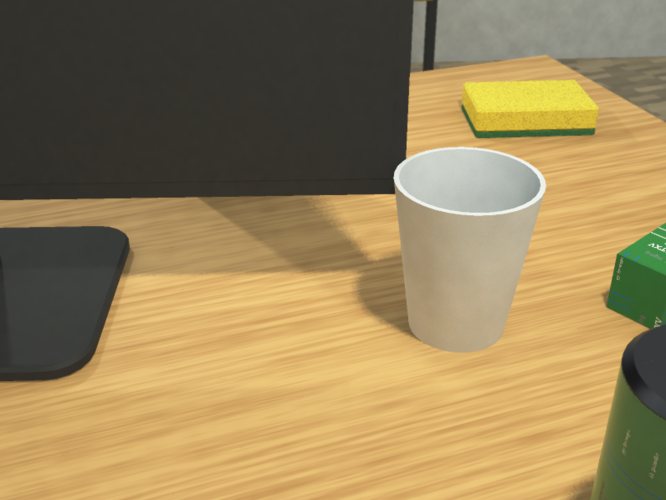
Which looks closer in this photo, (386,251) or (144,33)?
(144,33)

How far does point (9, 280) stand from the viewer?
0.579 metres

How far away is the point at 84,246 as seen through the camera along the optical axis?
24.27 inches

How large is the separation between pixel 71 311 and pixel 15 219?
0.533 ft

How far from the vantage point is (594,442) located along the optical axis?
1.510 ft

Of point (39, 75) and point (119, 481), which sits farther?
point (39, 75)

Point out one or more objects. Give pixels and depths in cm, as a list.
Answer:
- cup (463, 247): 47.5 cm
- sponge (529, 109): 78.8 cm

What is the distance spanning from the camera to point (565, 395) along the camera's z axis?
49.3 cm

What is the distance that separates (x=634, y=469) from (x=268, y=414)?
208mm

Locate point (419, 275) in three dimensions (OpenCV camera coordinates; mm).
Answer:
(51, 15, 505)

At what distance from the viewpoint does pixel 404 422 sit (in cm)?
47.4

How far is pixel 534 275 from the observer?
600 mm

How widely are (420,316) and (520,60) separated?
1.816ft

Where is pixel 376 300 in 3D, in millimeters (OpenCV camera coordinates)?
(30, 34, 575)

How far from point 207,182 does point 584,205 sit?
323mm

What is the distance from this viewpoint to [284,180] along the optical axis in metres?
0.529

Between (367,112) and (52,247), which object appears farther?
(52,247)

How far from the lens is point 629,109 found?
0.859m
